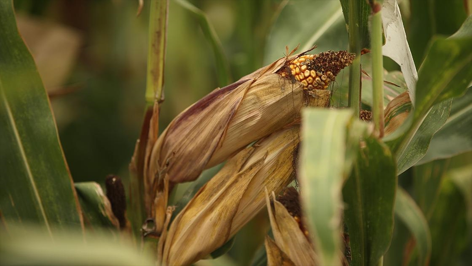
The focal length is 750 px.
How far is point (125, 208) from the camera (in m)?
0.882
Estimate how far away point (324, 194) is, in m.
0.545
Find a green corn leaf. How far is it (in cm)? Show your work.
Location: (370, 203)
Endpoints: (365, 264), (375, 138)
Apparent size = √((375 − 365)² + (264 − 138)²) = 126 px
True size ≈ 11.6 cm
Depth = focal length × true size ÷ apparent size = 750 × 11.6 ÷ 126 = 69.0 cm
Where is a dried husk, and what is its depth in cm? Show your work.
Location: (226, 127)
Endpoints: (144, 183), (346, 52)
Apparent size = √((346 − 144)² + (183 − 52)²) = 241 px
True size ≈ 24.5 cm
Depth = focal length × true size ÷ apparent size = 750 × 24.5 ÷ 241 = 76.2 cm
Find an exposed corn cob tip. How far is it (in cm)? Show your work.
Location: (317, 68)
Endpoints: (277, 73), (354, 56)
Apparent size = √((354 − 277)² + (73 − 56)²) = 79 px
True size ≈ 7.6 cm
Depth = focal length × true size ÷ apparent size = 750 × 7.6 ÷ 79 = 72.2 cm
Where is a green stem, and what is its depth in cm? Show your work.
Location: (377, 73)
Endpoints: (376, 2), (380, 137)
Apparent size = √((380 − 376)² + (137 − 2)²) = 135 px
True size ≈ 11.8 cm
Depth = focal length × true size ÷ apparent size = 750 × 11.8 ÷ 135 = 65.6 cm
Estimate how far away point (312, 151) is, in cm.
56.8
